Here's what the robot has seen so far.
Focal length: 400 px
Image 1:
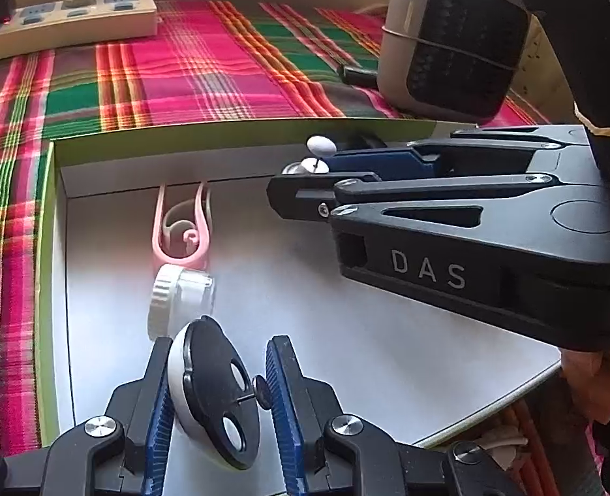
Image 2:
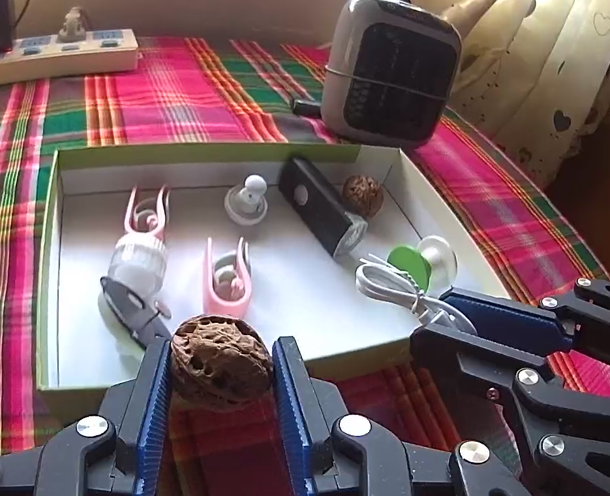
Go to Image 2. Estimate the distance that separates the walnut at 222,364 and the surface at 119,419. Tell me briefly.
Best guess: 3.2 centimeters.
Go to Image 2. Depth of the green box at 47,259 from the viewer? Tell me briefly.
Looks like 14.7 centimeters.
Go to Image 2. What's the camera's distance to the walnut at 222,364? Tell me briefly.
Depth: 10.1 centimeters.
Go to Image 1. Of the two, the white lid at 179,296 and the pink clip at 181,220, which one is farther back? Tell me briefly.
The pink clip.
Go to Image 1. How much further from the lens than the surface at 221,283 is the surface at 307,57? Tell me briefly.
By about 17.2 centimeters.
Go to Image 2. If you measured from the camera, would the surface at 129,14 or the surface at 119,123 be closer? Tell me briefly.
Closer: the surface at 119,123
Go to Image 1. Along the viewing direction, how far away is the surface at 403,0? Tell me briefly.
That's 23.4 centimeters.
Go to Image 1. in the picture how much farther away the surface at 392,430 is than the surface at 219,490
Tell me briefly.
Around 2.8 centimeters deeper.
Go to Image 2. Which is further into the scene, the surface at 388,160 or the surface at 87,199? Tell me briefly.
The surface at 388,160 sits farther back.
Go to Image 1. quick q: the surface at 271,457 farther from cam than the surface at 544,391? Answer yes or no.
No
